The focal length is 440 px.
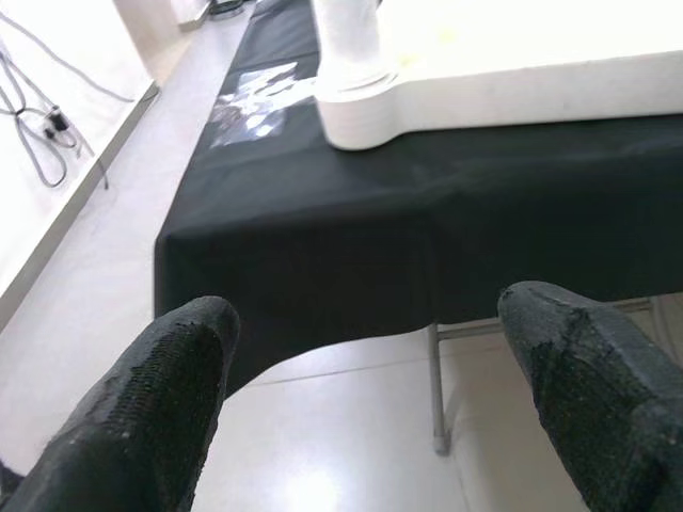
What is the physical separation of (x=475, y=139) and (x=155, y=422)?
0.871 ft

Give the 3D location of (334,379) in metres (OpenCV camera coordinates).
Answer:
(-0.033, 0.290, 1.036)

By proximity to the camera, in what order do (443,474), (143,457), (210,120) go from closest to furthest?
(143,457) → (210,120) → (443,474)

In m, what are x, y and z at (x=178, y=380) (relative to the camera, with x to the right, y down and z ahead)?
(-0.028, 0.020, 0.072)

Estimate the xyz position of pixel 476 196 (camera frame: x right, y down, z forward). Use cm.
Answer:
(7.6, -3.5, 26.2)

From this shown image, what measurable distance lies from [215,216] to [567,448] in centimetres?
24.9

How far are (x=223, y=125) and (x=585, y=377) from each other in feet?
1.18

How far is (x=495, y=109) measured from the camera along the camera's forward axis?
11.02 inches

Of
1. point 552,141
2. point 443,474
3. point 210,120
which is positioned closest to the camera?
point 552,141

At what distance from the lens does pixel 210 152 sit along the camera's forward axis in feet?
1.13

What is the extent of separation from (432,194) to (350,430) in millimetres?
776

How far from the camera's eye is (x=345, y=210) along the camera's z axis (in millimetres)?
266

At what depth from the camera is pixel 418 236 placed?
0.28m

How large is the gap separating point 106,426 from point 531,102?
0.931 feet

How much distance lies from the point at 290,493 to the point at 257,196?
75.1cm

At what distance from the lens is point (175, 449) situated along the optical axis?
0.222 ft

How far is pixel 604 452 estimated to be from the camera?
0.216ft

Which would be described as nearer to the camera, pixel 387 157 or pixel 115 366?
pixel 115 366

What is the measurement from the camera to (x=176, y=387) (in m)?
0.07

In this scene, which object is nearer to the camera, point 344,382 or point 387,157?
point 387,157

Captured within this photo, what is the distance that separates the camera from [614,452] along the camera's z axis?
64 millimetres

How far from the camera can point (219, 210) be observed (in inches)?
11.26

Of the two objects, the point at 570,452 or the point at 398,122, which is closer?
the point at 570,452
